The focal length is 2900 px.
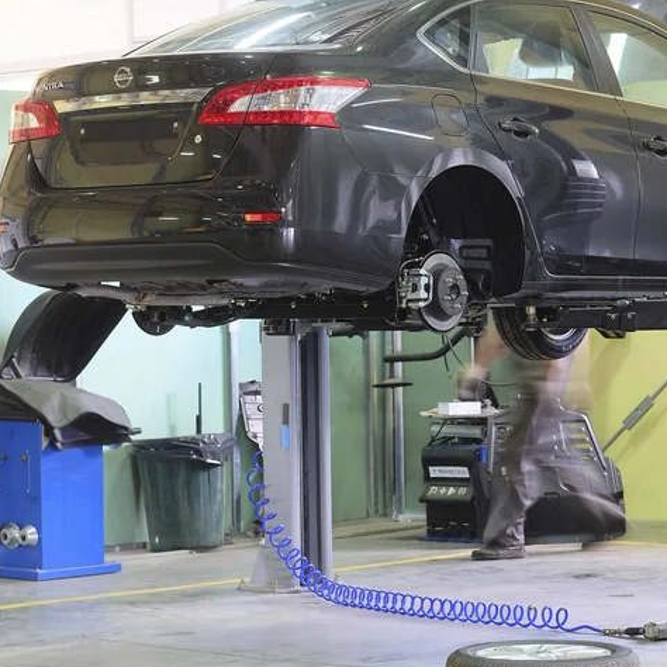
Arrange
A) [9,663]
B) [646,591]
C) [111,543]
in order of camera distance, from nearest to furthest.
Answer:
1. [9,663]
2. [646,591]
3. [111,543]

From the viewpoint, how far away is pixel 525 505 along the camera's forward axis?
58.4ft

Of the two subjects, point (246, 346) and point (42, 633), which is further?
point (246, 346)

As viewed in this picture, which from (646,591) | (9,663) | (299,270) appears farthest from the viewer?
(646,591)

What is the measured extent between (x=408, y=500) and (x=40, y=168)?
43.1 ft

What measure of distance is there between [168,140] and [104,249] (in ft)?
1.34

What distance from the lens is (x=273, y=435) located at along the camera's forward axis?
15.4m

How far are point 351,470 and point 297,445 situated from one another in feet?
23.0

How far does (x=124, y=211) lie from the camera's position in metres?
9.28

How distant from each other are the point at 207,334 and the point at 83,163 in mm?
10763

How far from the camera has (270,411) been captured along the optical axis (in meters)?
15.5

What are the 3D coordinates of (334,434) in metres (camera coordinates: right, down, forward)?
(0.01, 0.77, 22.10)

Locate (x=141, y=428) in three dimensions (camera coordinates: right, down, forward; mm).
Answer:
(-1277, 631, 19244)

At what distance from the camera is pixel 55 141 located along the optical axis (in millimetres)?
9801

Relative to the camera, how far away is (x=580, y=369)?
17976mm

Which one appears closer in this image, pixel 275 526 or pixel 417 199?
pixel 417 199

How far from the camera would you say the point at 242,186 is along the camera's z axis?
9.04 meters

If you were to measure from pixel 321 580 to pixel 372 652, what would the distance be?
115 inches

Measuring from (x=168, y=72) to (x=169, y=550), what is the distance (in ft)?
32.4

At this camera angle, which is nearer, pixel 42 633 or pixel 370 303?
pixel 370 303

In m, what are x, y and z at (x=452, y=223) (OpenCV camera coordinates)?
(0.42, -0.39, 10.26)

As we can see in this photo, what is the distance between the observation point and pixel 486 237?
33.8 ft

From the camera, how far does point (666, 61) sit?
11946 mm
